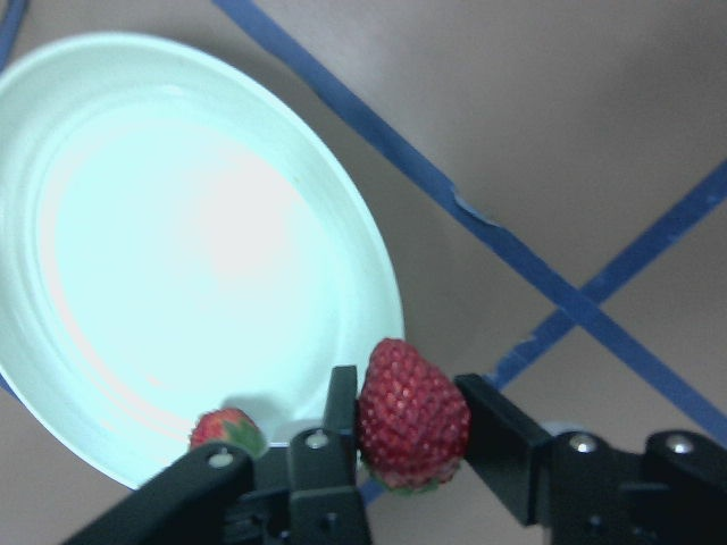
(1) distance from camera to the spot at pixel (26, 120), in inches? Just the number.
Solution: 8.2
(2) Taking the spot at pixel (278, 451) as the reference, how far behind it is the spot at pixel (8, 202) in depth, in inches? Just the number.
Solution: 4.4
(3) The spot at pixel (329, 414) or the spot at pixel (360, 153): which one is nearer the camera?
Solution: spot at pixel (329, 414)
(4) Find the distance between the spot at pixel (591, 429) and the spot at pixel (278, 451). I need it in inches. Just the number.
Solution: 5.9
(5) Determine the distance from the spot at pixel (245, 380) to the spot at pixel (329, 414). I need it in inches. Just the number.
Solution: 5.0
